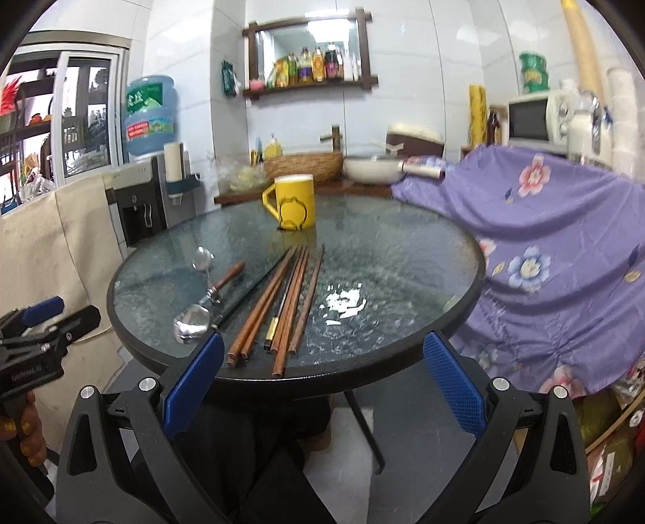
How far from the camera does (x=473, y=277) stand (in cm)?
30.3

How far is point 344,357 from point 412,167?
89.8cm

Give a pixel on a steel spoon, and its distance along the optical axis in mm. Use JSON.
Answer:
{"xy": [202, 258], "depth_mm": 380}

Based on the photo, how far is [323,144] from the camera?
1.339 metres

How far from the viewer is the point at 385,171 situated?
94.1cm

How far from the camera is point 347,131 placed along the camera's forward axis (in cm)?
128.8

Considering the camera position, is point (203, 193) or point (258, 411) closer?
point (258, 411)

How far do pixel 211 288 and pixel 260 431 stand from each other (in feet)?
0.627

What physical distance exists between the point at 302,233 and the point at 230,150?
985mm

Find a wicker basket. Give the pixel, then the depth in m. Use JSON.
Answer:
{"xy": [302, 163], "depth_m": 0.990}

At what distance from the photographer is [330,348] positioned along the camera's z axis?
0.707 ft

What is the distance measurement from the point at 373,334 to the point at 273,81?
56.68 inches

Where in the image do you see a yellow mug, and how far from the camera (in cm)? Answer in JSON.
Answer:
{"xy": [292, 201], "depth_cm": 50.6}

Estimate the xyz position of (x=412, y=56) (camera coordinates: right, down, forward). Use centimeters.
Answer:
(53.0, -119.2, 101.4)

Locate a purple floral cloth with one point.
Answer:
[556,225]

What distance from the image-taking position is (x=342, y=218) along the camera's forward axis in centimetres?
58.9

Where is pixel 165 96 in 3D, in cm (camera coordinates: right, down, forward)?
(-73.4, -76.8, 79.6)

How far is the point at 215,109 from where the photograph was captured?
97.0 centimetres

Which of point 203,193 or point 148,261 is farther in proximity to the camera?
point 203,193

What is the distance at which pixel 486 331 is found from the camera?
61.0cm

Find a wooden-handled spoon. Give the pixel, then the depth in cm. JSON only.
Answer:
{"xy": [198, 318], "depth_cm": 24.1}

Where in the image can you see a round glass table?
(403, 262)

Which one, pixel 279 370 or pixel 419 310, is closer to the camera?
pixel 279 370
